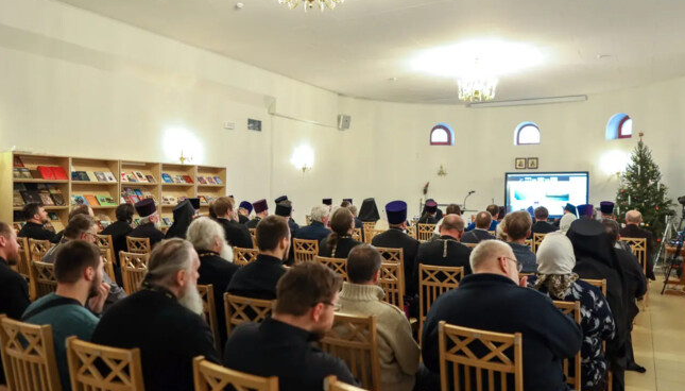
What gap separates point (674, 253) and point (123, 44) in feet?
30.1

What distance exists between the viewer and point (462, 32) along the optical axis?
8.70m

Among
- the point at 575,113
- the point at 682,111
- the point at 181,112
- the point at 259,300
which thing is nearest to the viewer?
the point at 259,300

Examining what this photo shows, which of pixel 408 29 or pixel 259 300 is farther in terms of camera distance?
pixel 408 29

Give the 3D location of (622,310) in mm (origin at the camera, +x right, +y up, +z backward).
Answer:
(2012, -828, -3730)

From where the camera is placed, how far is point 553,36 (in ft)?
29.2

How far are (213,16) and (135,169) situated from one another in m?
2.93

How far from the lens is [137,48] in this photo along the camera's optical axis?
8.53m

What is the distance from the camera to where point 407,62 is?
35.2 ft

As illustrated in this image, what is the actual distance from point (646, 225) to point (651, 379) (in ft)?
26.4

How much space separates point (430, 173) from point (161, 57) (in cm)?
905

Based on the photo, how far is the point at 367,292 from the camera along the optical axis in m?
2.46

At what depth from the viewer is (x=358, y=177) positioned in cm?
1523

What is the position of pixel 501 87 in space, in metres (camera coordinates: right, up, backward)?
(4.05, 2.74, -13.23)

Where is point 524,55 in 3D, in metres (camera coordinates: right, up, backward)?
(3.55, 2.73, -10.17)

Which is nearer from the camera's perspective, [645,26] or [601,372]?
[601,372]

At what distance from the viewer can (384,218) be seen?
1576cm

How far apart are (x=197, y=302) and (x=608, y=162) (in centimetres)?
1393

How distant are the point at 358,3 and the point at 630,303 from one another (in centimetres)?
520

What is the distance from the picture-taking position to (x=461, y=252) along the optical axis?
4.25 meters

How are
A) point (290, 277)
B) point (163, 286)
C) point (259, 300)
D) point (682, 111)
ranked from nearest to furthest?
point (290, 277) → point (163, 286) → point (259, 300) → point (682, 111)

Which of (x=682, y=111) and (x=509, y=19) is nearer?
(x=509, y=19)

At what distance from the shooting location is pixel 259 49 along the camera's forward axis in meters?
9.81
